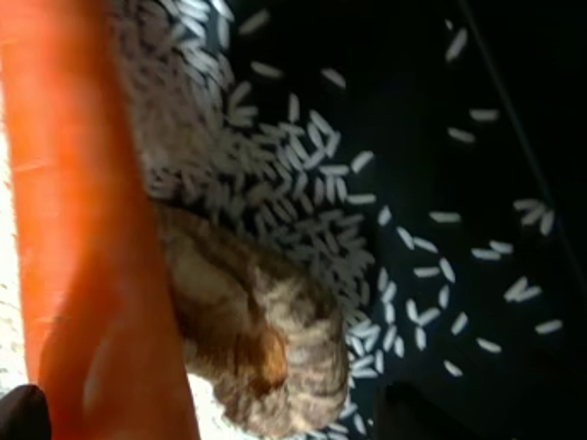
Aligning the TCP with the carrot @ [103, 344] requires a shift to the left.
